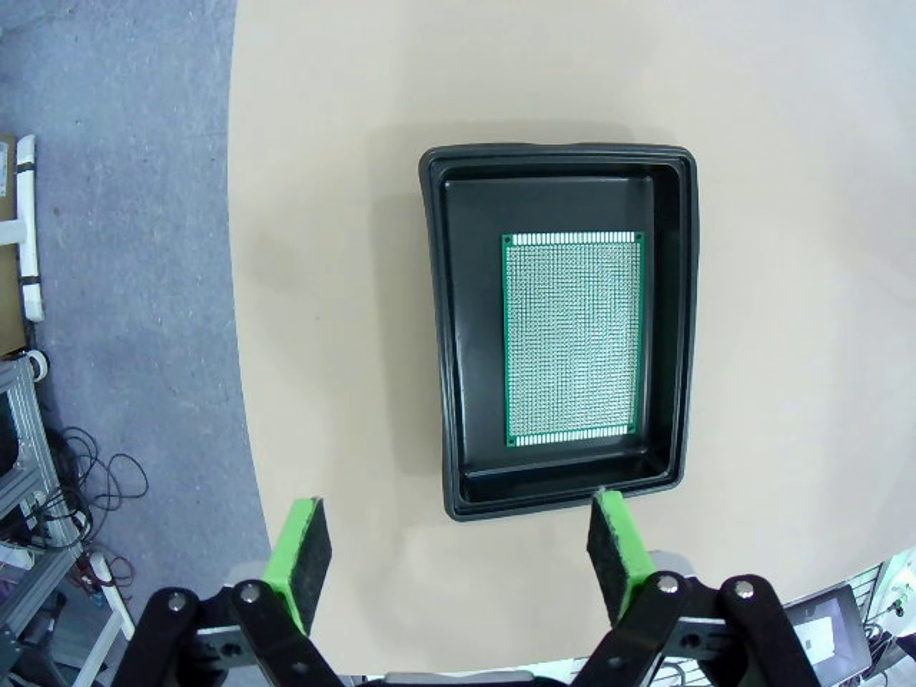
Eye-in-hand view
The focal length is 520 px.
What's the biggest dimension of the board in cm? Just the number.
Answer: 12.0
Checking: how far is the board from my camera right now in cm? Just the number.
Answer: 28.2
